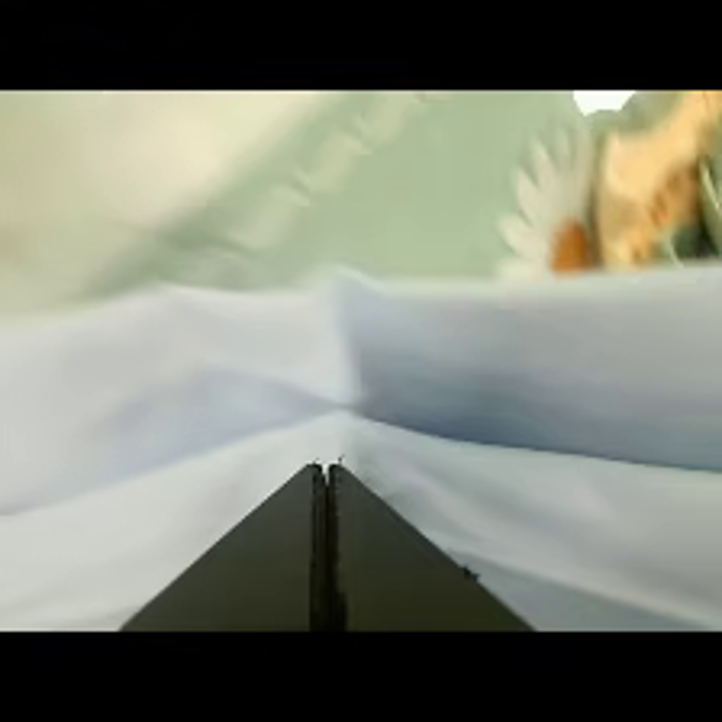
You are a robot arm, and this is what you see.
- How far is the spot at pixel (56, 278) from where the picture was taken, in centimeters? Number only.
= 20.6
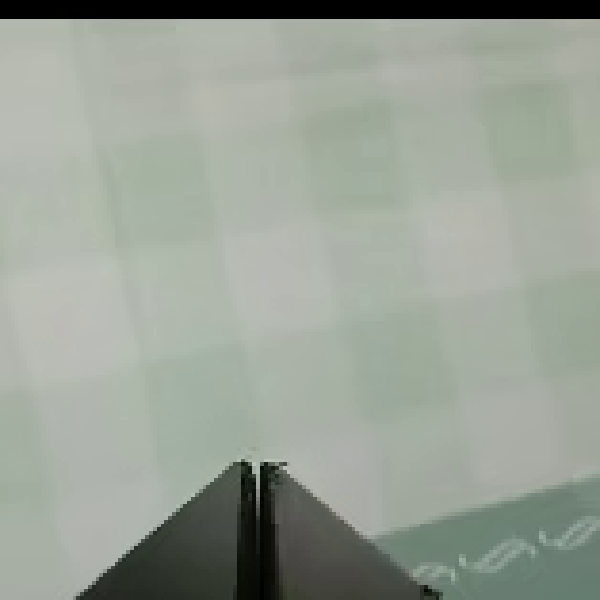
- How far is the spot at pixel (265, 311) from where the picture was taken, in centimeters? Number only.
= 35.0
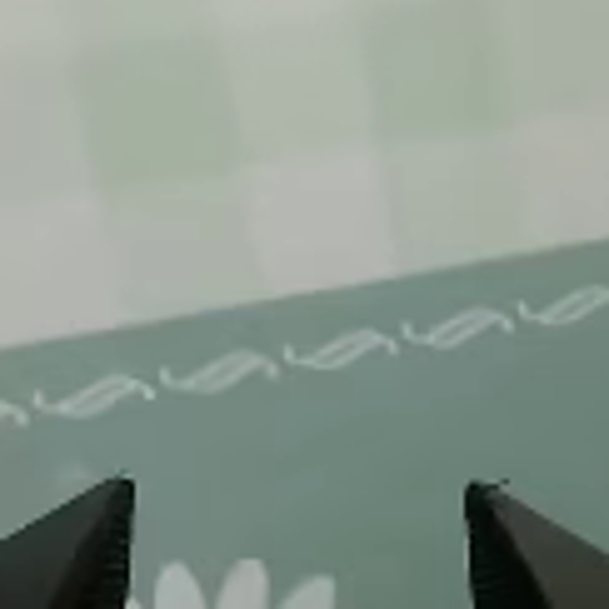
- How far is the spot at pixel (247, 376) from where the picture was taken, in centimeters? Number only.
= 34.1
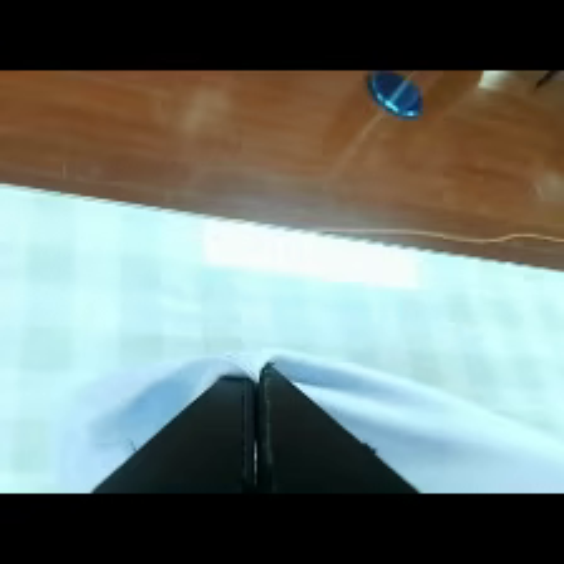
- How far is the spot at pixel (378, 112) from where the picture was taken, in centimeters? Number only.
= 83.2
